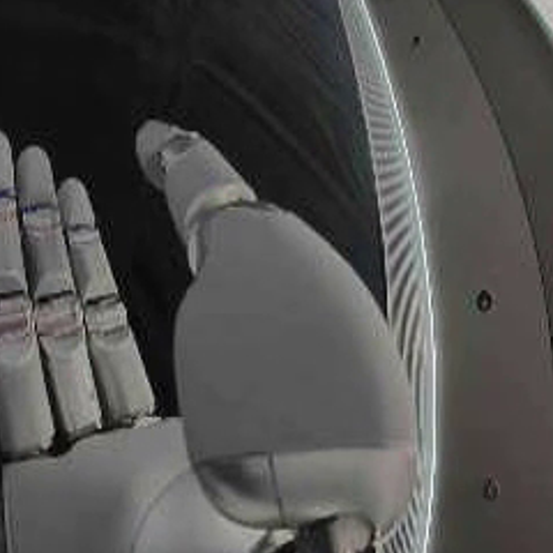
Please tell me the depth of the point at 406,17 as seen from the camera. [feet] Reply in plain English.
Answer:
The point at 406,17 is at a depth of 6.4ft.
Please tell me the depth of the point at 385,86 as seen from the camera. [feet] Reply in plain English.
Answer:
The point at 385,86 is at a depth of 6.7ft.
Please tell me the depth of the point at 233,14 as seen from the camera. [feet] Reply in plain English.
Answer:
The point at 233,14 is at a depth of 3.4ft.
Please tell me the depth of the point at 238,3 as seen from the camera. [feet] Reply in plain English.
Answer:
The point at 238,3 is at a depth of 3.6ft.
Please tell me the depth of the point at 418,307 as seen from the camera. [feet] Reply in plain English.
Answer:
The point at 418,307 is at a depth of 5.6ft.
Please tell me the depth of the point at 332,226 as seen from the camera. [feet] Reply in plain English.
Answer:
The point at 332,226 is at a depth of 4.4ft.
